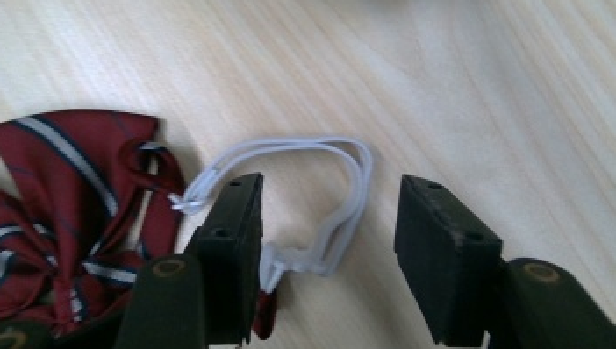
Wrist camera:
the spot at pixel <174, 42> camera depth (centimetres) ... 13.7
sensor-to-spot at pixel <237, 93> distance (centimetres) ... 13.7
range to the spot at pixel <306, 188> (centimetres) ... 13.7
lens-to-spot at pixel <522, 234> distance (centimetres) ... 13.6
